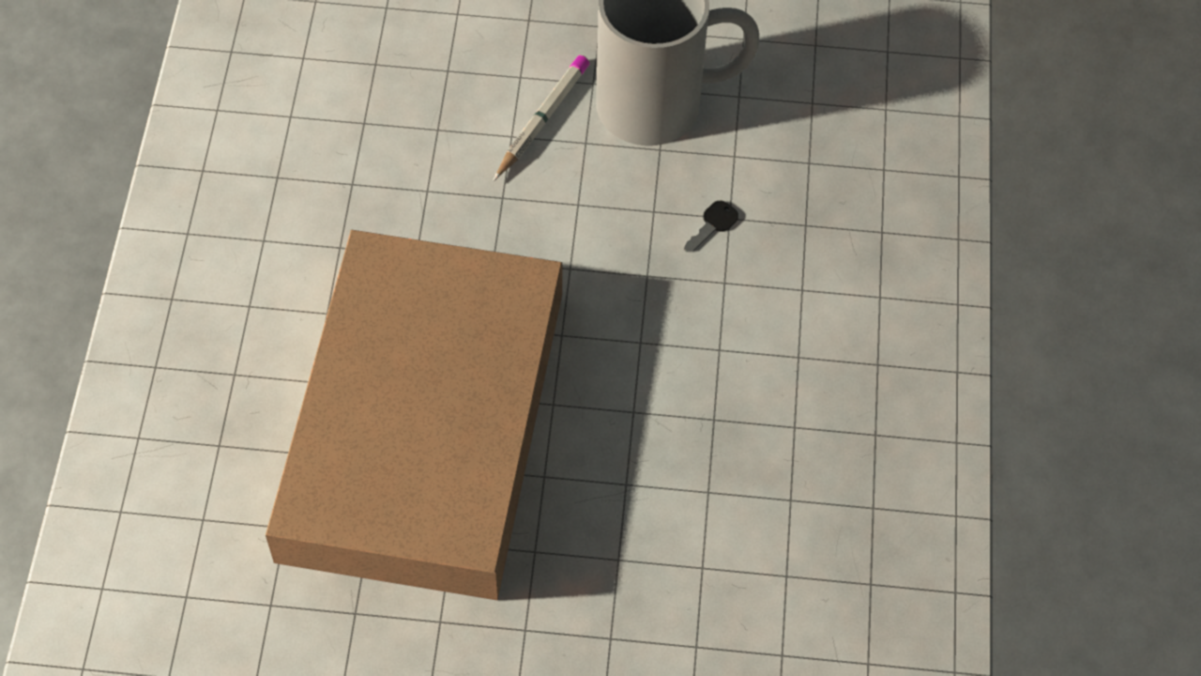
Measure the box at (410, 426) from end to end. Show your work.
Physical size ≈ 21.7 cm
Edge pixels: (378, 580), (449, 245)
Size in pixels = sqrt((449 - 378)^2 + (580 - 245)^2) = 342 px
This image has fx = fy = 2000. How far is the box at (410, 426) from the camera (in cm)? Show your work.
Depth = focal length * physical size / size in pixels = 2000 * 21.7 / 342 = 126.9 cm
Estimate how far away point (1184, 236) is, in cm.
220.8
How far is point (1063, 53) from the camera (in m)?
2.334
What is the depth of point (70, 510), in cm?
119.8
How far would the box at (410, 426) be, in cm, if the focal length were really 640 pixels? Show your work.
Depth = focal length * physical size / size in pixels = 640 * 21.7 / 342 = 40.6 cm
